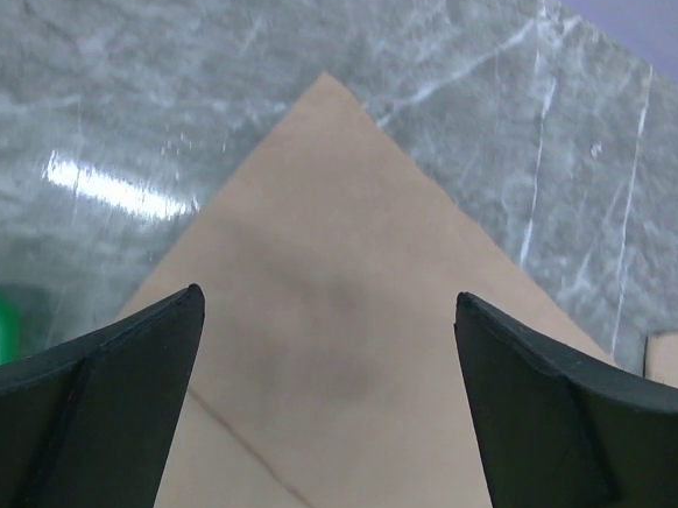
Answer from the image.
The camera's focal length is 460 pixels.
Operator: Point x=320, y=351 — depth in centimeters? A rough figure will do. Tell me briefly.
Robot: Around 29 cm.
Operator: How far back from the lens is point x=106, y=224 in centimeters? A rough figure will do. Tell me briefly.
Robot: Around 25 cm.
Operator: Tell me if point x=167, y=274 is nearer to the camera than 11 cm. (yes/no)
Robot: no
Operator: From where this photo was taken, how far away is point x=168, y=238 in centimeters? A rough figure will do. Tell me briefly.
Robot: Around 26 cm.
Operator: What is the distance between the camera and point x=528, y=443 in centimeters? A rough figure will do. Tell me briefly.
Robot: Looks like 9 cm.
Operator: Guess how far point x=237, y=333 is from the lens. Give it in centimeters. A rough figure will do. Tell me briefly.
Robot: 27 cm or so.
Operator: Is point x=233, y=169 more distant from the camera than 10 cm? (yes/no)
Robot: yes
